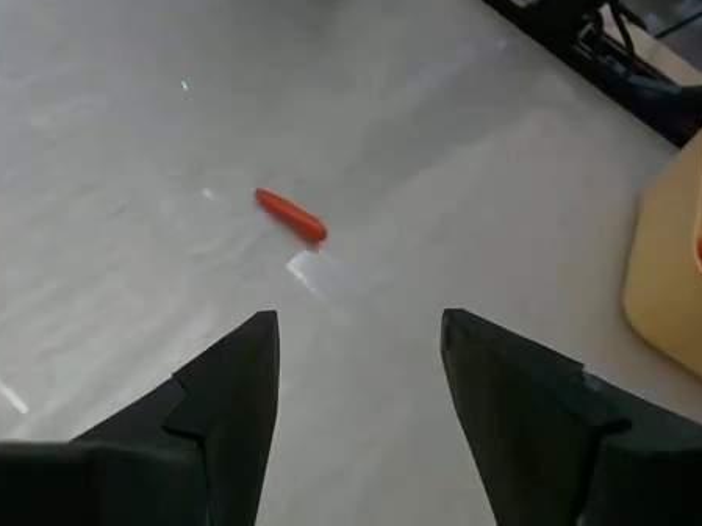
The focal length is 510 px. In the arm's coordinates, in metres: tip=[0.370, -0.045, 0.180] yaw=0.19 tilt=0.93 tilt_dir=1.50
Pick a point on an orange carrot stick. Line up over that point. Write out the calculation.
Orange carrot stick: pixel (297, 219)
Spot straight below the gripper: (216, 460)
Gap right in the image ≈ 0.038 m
Gap up in the image ≈ 0.146 m
Image right, in the arm's axes = (cos(yaw), sin(yaw)) = (cos(0.19), sin(0.19)) = (0.982, 0.189)
Image up, in the arm's axes = (-sin(yaw), cos(yaw)) = (-0.189, 0.982)
Move = gap right × image right + gap up × image up = 0.038 × (0.982, 0.189) + 0.146 × (-0.189, 0.982) = (0.010, 0.151) m
Target = tip + move = (0.370, -0.045) + (0.010, 0.151) = (0.380, 0.106) m
Length of the move = √(0.010² + 0.151²) = 0.151 m
Already lined up (within 0.02 m)? 0.151 ≥ 0.02, so no
